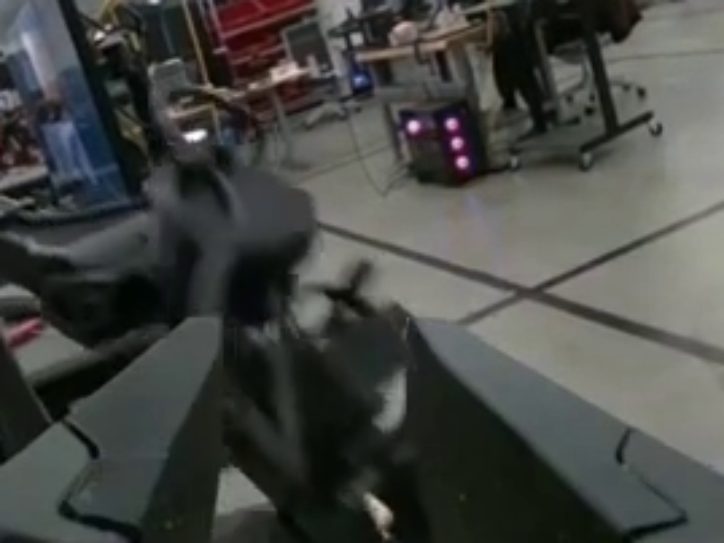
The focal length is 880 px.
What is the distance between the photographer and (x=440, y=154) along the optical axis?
5.452 meters

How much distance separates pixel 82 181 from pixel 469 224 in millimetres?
3535

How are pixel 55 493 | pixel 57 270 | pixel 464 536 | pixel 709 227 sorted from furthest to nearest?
1. pixel 709 227
2. pixel 57 270
3. pixel 464 536
4. pixel 55 493

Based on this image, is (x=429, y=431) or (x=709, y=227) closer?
(x=429, y=431)

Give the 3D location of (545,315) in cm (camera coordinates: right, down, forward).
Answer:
(66.3, 15.7, 342.1)

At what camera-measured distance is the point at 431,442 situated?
97mm

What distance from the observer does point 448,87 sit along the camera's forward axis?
18.256ft

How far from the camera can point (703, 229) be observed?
3773 mm

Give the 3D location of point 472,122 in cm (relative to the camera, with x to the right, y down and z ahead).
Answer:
(64.2, -90.4, 536.2)

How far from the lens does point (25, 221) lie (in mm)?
514

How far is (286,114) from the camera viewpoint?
6.187 meters

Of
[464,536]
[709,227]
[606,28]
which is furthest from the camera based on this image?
[606,28]

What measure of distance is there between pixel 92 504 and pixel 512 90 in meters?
5.645

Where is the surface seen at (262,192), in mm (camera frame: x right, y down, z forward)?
(-46, -36, 398)

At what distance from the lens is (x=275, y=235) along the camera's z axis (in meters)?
0.377

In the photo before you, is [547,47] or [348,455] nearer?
[348,455]

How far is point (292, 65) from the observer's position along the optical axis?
5.984m

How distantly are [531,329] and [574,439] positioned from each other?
3329 millimetres

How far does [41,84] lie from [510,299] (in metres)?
2.687

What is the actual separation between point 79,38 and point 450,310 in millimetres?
2880

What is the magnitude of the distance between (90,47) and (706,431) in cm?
209.8

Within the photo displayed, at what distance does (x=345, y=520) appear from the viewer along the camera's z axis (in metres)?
0.376

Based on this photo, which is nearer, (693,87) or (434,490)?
(434,490)
